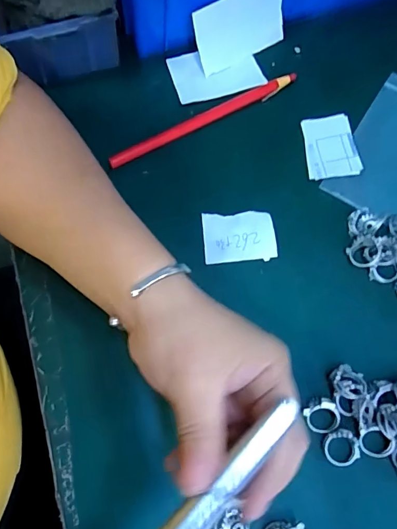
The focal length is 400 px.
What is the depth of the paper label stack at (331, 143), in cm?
31.2
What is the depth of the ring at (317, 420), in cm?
26.0
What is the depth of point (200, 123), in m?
0.317
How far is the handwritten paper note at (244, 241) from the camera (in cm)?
30.0
